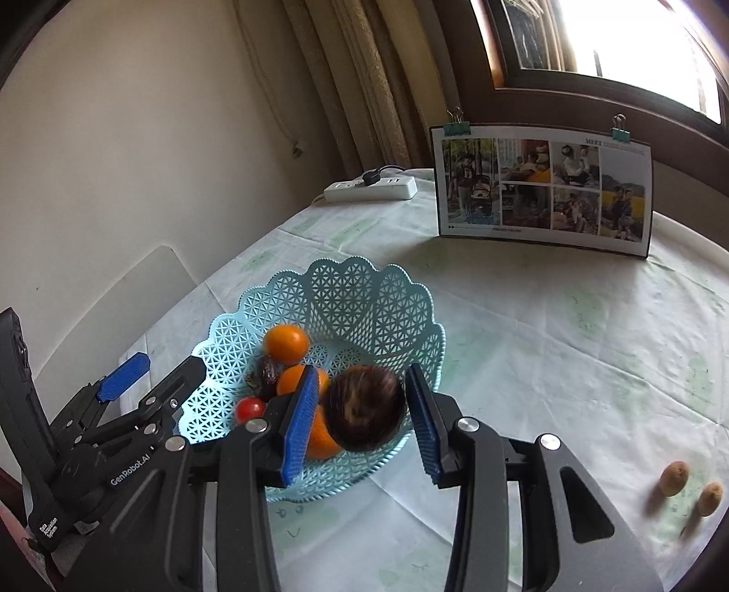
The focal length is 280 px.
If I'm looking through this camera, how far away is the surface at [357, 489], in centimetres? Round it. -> about 16 cm
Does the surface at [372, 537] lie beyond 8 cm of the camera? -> yes
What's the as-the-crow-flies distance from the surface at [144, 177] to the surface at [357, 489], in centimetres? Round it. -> about 79 cm
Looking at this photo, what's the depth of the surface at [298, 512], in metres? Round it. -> about 0.15 m
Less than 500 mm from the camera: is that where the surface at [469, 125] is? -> yes
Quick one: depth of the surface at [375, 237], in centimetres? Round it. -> about 39 cm
